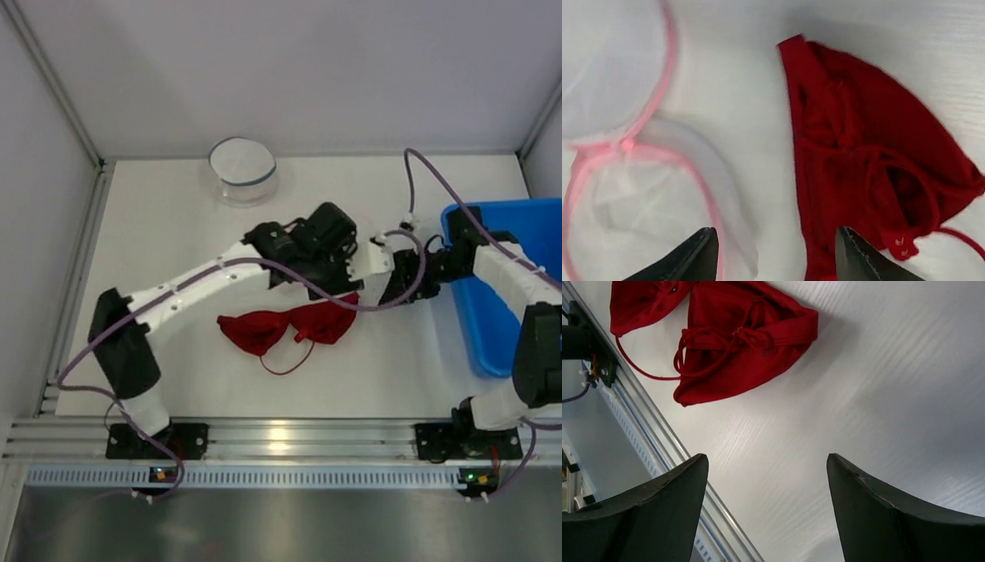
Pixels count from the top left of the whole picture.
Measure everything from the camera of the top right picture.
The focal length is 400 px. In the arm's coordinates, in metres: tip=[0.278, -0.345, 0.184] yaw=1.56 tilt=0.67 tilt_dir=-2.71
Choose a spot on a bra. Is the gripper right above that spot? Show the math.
Bra: at (869, 160)
Going straight down, the gripper lands at: (842, 159)
Error right in the image: about 0.019 m
Error up in the image: about 0.003 m
Image right, in the arm's axes = (cos(yaw), sin(yaw)) = (cos(1.56), sin(1.56)) = (0.011, 1.000)
Image up, in the arm's axes = (-sin(yaw), cos(yaw)) = (-1.000, 0.011)
Move = error right * image right + error up * image up = 0.019 * (0.011, 1.000) + 0.003 * (-1.000, 0.011) = (-0.003, 0.019) m
Target = tip + move = (0.278, -0.345) + (-0.003, 0.019) = (0.275, -0.326) m
Distance to move = sqrt((-0.003)^2 + 0.019^2) = 0.019 m
Lined up (within 0.02 m)? 0.019 < 0.02, so yes
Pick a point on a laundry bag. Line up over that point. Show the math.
Laundry bag: at (588, 39)
Going straight down, the gripper lands at: (842, 159)
Error right in the image: about -0.212 m
Error up in the image: about 0.090 m
Image right, in the arm's axes = (cos(yaw), sin(yaw)) = (cos(1.56), sin(1.56)) = (0.011, 1.000)
Image up, in the arm's axes = (-sin(yaw), cos(yaw)) = (-1.000, 0.011)
Move = error right * image right + error up * image up = -0.212 * (0.011, 1.000) + 0.090 * (-1.000, 0.011) = (-0.092, -0.211) m
Target = tip + move = (0.278, -0.345) + (-0.092, -0.211) = (0.186, -0.556) m
Distance to move = sqrt((-0.092)^2 + (-0.211)^2) = 0.230 m
Lined up already (within 0.02 m)? 0.230 >= 0.02, so no
